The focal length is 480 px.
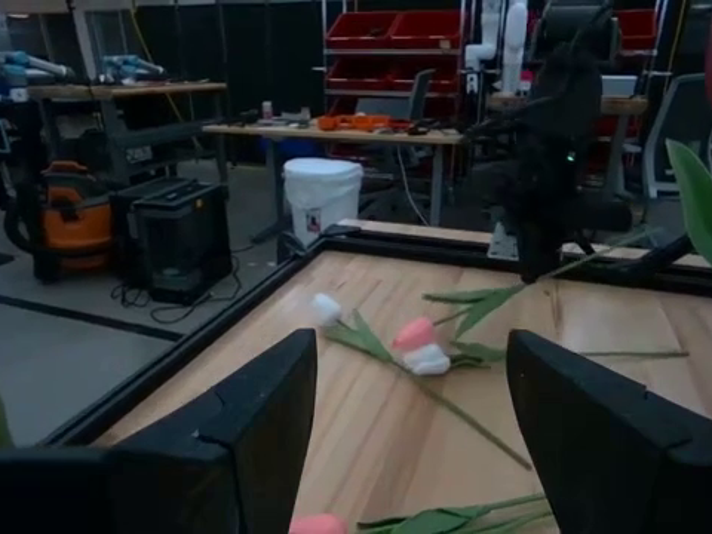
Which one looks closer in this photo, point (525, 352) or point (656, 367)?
point (525, 352)

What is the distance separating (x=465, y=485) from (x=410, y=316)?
0.913 feet

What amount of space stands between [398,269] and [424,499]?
44.9cm

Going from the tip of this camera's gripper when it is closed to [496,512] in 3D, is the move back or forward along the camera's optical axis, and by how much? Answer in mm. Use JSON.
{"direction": "forward", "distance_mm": 244}

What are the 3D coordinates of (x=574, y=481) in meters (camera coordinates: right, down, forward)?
(0.036, 0.035, 0.077)

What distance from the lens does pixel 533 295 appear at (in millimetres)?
681

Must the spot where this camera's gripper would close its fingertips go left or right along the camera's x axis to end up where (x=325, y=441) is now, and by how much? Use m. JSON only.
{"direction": "left", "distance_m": 0.041}

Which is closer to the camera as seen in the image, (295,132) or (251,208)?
(295,132)

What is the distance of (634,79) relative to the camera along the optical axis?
234.8 cm

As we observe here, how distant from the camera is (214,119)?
3.721m

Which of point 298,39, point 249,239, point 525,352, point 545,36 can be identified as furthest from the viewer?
point 298,39

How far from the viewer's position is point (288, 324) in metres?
0.620

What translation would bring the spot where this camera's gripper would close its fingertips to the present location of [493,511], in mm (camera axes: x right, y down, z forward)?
(88, 163, 244)

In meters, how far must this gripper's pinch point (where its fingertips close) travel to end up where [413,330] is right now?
0.473

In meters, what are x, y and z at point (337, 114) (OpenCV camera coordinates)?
(-0.130, -1.086, 3.445)

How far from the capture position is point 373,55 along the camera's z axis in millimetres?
3586

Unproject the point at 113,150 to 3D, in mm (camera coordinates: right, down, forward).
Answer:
(-1639, -788, 3305)

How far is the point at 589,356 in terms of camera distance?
1.765 ft

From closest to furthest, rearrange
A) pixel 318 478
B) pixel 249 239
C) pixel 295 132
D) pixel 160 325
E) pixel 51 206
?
pixel 318 478 → pixel 160 325 → pixel 51 206 → pixel 295 132 → pixel 249 239

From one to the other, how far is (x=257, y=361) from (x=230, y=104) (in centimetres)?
419.5

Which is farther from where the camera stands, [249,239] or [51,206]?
[249,239]

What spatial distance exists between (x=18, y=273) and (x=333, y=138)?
1.958m

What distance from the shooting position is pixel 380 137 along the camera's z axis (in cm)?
278.2

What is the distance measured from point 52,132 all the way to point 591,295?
3671 millimetres

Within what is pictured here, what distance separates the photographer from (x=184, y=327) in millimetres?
2238

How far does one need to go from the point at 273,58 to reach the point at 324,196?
1.854m

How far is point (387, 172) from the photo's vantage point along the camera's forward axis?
11.498 feet
